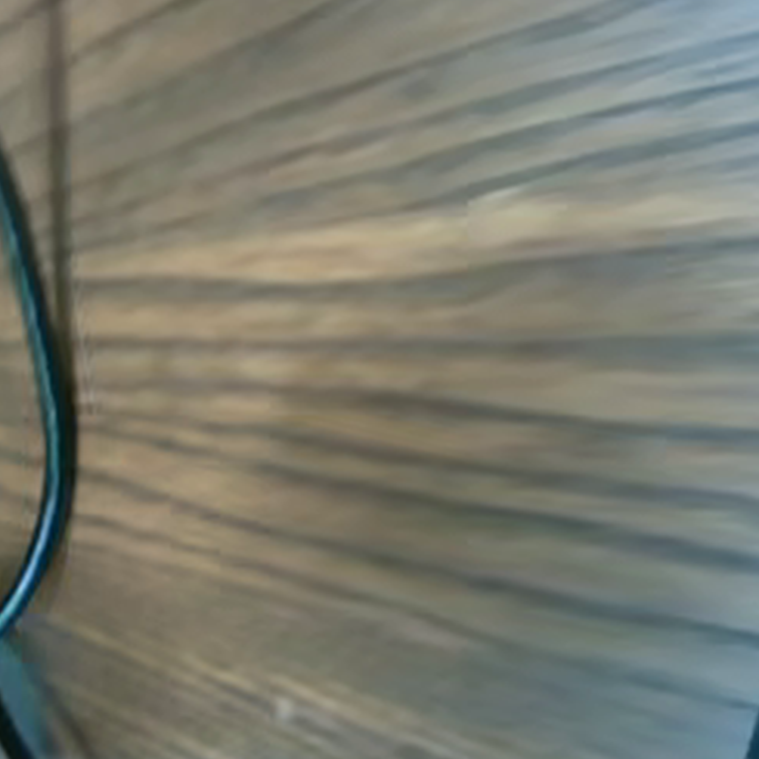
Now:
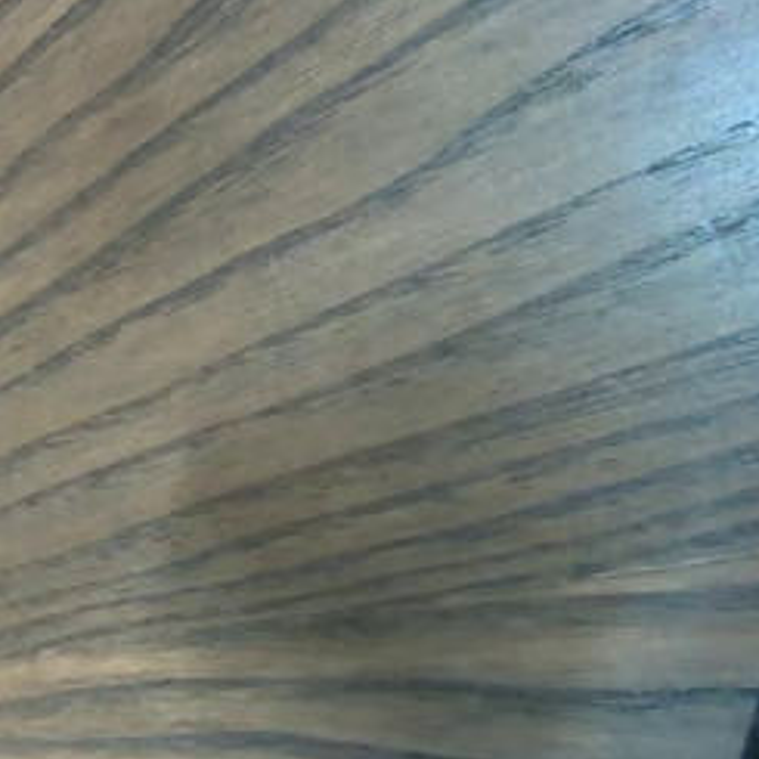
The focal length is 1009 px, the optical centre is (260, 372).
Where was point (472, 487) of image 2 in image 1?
out of view
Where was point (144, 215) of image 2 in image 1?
out of view
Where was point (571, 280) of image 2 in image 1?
out of view
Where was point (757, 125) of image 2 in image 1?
out of view
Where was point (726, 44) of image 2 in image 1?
out of view
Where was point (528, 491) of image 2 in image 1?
out of view
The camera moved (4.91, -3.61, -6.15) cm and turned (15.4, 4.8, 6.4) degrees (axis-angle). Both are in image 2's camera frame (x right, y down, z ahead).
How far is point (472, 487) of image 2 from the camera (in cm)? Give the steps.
Match in image 1: out of view, so can't triangulate
Depth ≈ 11.1 cm
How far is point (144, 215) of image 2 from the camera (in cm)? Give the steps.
Match in image 1: out of view, so can't triangulate
Depth ≈ 13.2 cm
